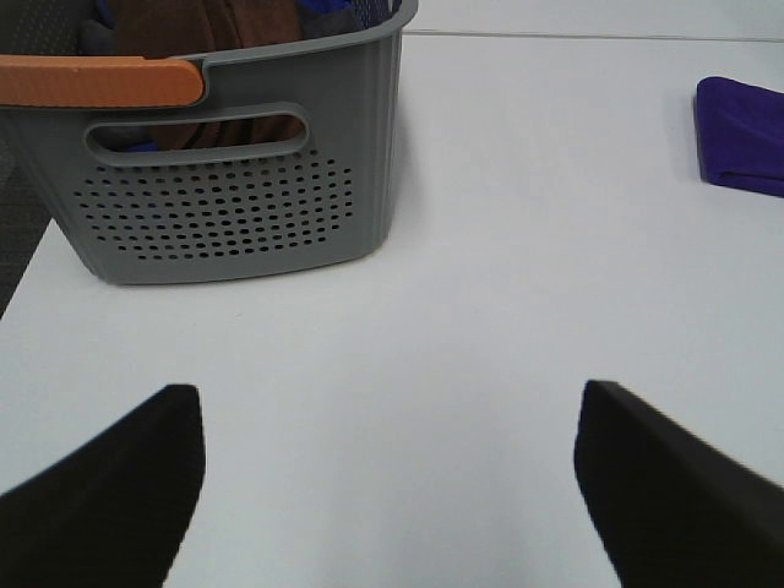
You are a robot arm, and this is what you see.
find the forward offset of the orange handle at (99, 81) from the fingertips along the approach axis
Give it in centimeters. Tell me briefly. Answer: 21.2 centimetres more.
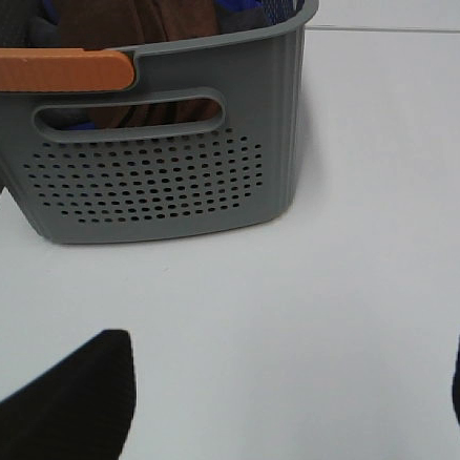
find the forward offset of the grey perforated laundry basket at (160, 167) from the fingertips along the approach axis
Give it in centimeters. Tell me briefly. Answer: 27.9 centimetres more.
